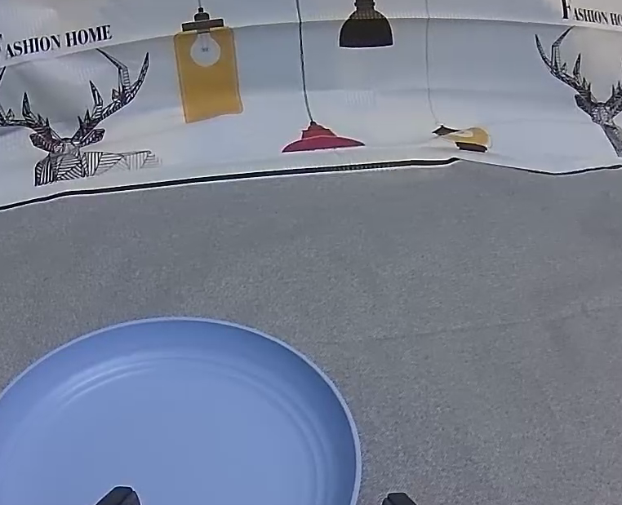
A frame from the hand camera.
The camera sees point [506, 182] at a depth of 552 millimetres.
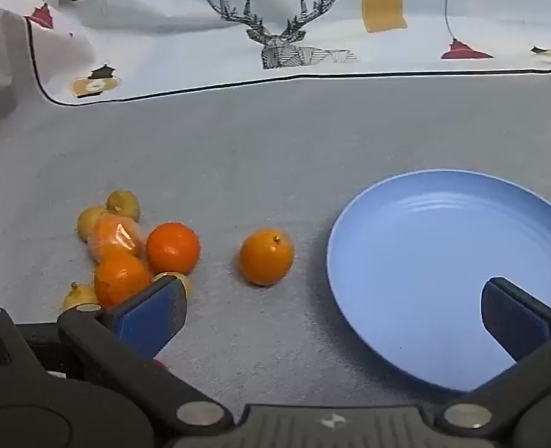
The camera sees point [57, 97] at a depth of 483 millimetres.
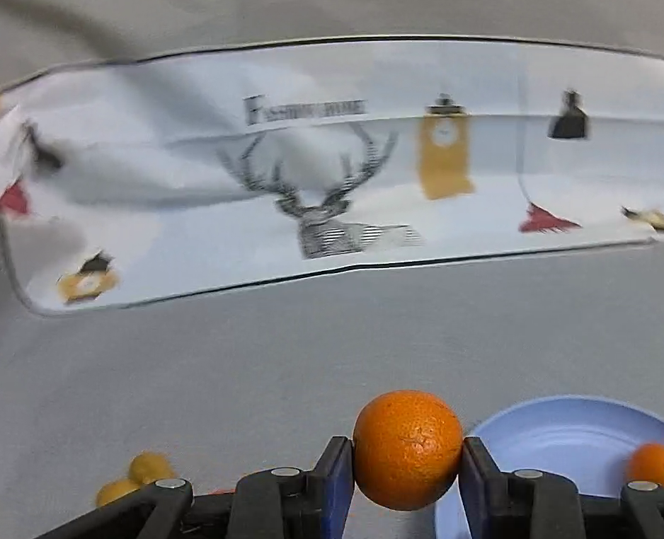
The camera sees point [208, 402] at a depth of 353 millimetres.
